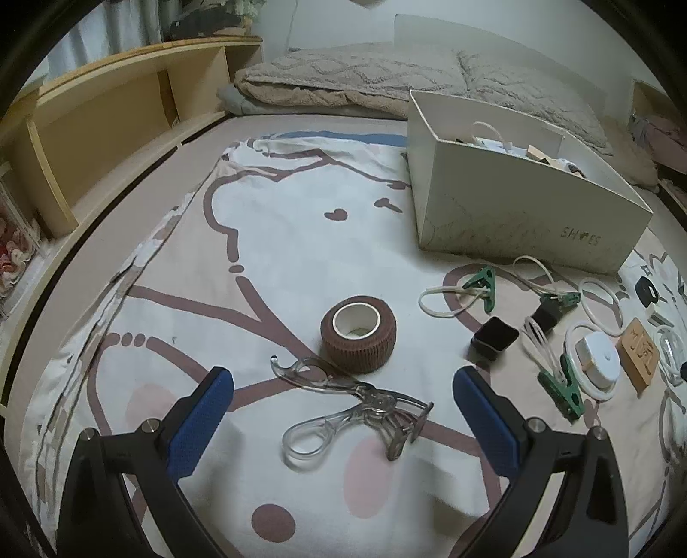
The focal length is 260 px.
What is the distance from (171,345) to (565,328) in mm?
320

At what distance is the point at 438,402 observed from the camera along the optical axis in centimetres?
14.4

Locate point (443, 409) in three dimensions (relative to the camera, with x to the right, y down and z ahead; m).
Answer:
(0.062, 0.070, 0.140)

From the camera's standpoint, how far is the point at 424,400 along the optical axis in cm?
14.5

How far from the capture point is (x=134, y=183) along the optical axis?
38.5 cm

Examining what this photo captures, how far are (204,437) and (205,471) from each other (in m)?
0.06

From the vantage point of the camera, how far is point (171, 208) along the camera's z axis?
0.30 m

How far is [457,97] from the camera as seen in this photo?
11.80 inches

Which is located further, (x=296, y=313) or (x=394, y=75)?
(x=394, y=75)

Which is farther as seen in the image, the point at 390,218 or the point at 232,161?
the point at 232,161

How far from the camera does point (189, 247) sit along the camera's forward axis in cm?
22.0

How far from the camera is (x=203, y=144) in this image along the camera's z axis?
494 millimetres

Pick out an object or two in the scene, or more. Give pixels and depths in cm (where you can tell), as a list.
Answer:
- wooden shelf (107, 129)
- brown bandage roll (357, 339): 14.7 cm
- white shoe box (515, 202): 18.1 cm
- wooden block (640, 354)
- clear-handled eyelash curler (378, 404)

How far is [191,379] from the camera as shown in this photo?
14.4 cm

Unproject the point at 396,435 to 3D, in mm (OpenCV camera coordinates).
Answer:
(31, 80, 132)

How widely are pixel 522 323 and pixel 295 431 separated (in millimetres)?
187

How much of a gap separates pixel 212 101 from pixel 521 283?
99.7 centimetres

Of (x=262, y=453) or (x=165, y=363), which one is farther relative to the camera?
(x=165, y=363)
